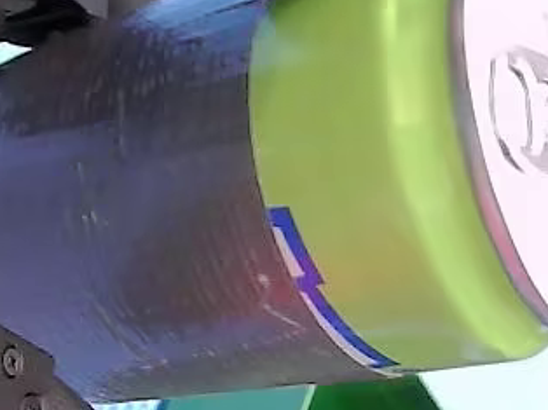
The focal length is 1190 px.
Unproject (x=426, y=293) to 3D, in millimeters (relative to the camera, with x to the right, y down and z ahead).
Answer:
(16, 10, 127)

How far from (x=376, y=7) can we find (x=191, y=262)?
0.121ft

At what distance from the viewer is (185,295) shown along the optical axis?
0.461 ft

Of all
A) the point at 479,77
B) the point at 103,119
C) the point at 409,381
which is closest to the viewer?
the point at 479,77

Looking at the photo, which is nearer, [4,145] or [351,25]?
[351,25]

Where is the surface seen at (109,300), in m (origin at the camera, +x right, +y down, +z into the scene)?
(-0.021, 0.012, 0.146)

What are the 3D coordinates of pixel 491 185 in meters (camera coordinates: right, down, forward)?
(0.022, -0.002, 0.120)

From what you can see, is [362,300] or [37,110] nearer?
[362,300]

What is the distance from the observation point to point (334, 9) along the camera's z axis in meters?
0.129

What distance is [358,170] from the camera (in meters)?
0.124

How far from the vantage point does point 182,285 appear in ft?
0.459

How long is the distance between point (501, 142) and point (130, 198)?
0.148 feet

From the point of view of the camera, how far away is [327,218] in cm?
12.7

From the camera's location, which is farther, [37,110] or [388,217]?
[37,110]

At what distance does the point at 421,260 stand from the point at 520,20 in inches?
1.25

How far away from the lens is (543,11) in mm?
140

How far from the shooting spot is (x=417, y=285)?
0.126 meters

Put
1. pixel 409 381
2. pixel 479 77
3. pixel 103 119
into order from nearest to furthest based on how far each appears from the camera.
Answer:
1. pixel 479 77
2. pixel 103 119
3. pixel 409 381

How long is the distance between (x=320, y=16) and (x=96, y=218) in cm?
3.7

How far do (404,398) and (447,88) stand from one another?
196 mm

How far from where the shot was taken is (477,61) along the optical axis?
0.121 meters

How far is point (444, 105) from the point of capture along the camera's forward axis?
0.396 feet

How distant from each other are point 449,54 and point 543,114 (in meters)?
0.019
